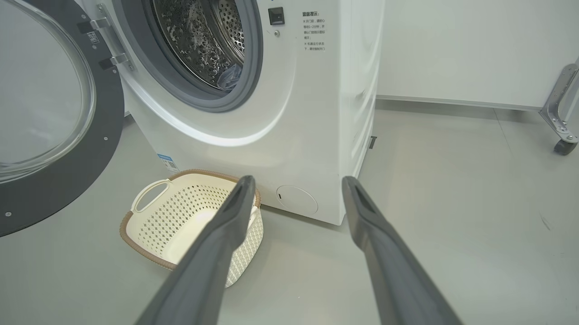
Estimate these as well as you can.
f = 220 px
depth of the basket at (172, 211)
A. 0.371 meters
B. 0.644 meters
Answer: B
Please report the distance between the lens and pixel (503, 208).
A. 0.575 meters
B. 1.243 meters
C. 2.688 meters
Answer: A
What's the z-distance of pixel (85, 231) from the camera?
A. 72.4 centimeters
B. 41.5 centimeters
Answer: A
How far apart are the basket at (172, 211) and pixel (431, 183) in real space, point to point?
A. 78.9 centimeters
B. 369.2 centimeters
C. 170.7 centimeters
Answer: A
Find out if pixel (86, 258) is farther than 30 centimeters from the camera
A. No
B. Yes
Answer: B
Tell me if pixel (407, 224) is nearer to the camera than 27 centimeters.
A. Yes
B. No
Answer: B
